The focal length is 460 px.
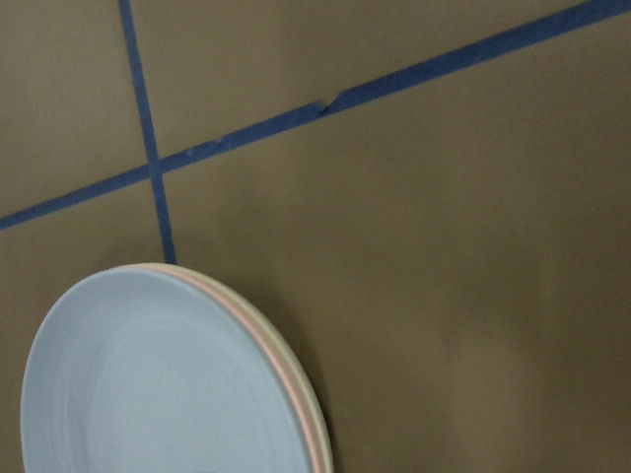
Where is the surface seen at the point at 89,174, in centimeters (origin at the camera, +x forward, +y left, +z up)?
(32.7, 16.3, 4.3)

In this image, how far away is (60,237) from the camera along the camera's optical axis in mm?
344

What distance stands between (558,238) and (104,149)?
11.36 inches

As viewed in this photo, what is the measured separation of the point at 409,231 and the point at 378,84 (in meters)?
0.076

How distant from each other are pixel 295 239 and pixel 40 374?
0.208 meters

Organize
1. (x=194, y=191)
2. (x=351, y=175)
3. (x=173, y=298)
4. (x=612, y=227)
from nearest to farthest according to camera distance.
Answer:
(x=612, y=227) → (x=351, y=175) → (x=173, y=298) → (x=194, y=191)

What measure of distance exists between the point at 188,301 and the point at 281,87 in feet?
0.430

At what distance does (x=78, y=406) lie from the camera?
12.46 inches

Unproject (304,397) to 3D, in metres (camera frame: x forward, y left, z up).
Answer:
(0.220, 0.006, -0.079)

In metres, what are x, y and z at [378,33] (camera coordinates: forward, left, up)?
(0.230, -0.031, 0.102)

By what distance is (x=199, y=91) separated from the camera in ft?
0.922

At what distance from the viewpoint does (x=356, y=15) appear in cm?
23.5

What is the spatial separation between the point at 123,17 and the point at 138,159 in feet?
0.316

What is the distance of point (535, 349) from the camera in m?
0.206

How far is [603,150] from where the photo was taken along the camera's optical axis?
0.625ft

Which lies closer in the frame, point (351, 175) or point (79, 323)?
point (351, 175)

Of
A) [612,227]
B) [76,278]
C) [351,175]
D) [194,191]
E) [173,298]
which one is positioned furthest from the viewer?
[76,278]

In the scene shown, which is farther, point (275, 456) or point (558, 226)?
point (275, 456)

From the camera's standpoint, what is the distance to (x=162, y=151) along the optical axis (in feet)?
0.972

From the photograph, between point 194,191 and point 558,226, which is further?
point 194,191

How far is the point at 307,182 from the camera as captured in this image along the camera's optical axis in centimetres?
25.2

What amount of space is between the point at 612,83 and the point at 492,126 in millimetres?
49

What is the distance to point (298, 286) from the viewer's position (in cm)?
25.6
